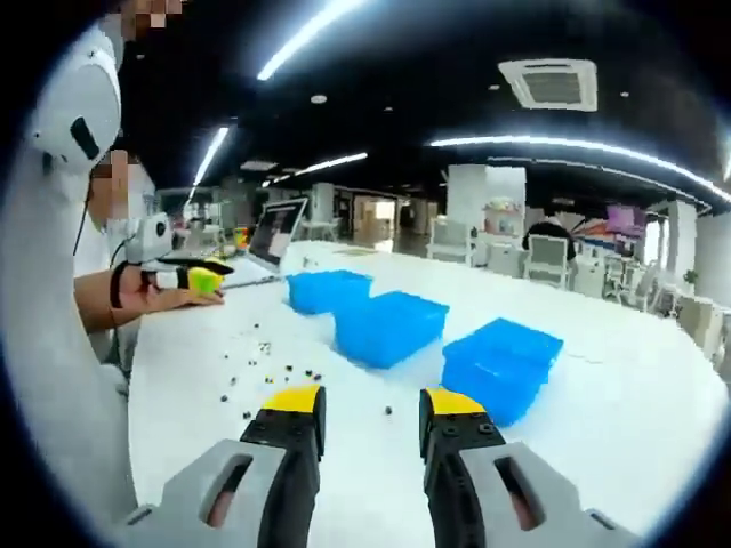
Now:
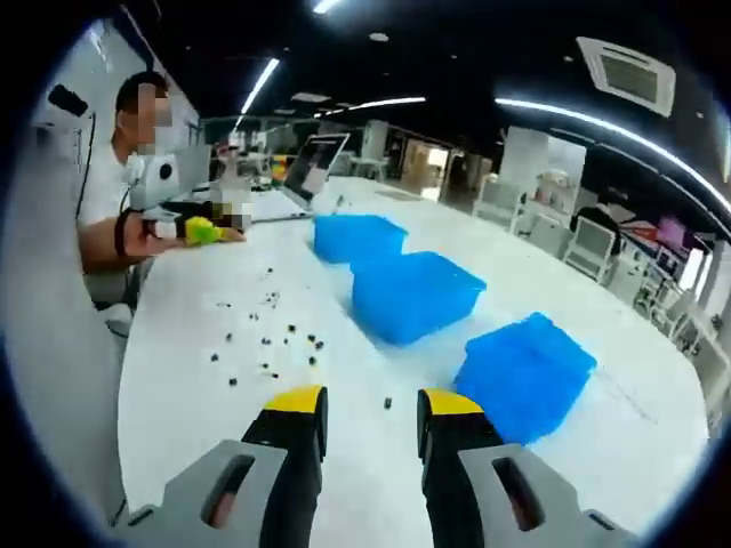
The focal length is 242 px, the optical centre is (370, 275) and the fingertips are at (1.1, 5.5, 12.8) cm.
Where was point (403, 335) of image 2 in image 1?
[386, 359]
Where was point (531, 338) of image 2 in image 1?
[499, 339]
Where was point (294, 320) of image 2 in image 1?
[290, 362]
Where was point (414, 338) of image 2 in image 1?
[396, 360]
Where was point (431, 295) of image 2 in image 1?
[403, 326]
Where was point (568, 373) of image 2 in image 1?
[536, 358]
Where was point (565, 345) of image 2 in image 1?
[530, 337]
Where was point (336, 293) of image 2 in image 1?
[321, 336]
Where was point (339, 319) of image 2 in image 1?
[330, 355]
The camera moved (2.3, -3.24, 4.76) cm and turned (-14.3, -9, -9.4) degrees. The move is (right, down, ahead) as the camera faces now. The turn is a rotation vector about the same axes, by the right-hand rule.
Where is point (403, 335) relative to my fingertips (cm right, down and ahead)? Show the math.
Same point in image 1: (386, 359)
Lens distortion: small
Without the rotation = (386, 359) rotated by (14.3, 9, 9.4) degrees = (414, 301)
Disparity in y = 301 − 335 = -34 px
Pixels from centre = 301 − 275 = 26 px
Depth = (focal length × move down − pixels from centre × move ahead) / disparity = (242 × (-3.24) − 26 × 4.76) / (-34) = (-784.08 − 123.76) / (-34) = -907.84 / (-34) = 26.7 cm
Right of the camera = (x − centre x) × depth / focal length = (403 − 370) × 26.7 / 242 = 3.6 cm
Down from the camera = (y − centre y) × depth / focal length = (335 − 275) × 26.7 / 242 = 6.6 cm
Offset = (right, down, depth) − fingertips = (3.6, 6.6, 26.7) − (1.1, 5.5, 12.8) = (2.5, 1.1, 13.9) cm
Would the fingertips close on that exact spot? no
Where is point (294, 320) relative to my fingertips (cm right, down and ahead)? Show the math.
Same point in image 1: (290, 362)
Lens distortion: too large to triangulate
Estimated depth ≈ 28.2 cm
Right of the camera ≈ -9.4 cm
Down from the camera ≈ 5.5 cm
Offset = (right, down, depth) − fingertips = (-9.4, 5.5, 28.2) − (1.1, 5.5, 12.8) = (-10.5, 0.0, 15.4) cm
Would the fingertips close on that exact spot? no
